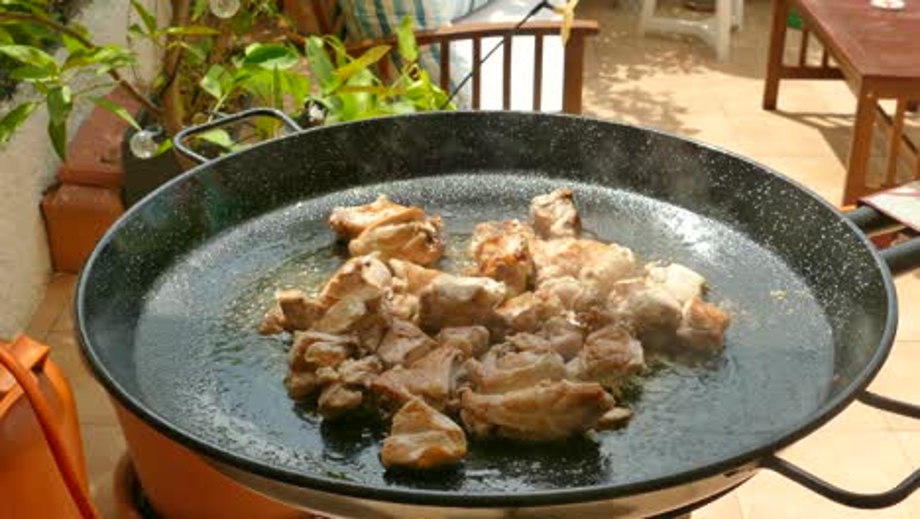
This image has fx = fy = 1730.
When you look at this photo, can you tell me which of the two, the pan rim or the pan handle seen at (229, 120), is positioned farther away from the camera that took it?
the pan handle

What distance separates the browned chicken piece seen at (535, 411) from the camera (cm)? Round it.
roughly 101 centimeters

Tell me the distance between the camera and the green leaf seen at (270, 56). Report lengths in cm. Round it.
roughly 166 centimeters

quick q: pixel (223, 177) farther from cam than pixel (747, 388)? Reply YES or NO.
YES

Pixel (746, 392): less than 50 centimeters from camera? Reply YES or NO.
NO

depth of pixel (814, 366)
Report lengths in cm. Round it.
roughly 108 centimeters

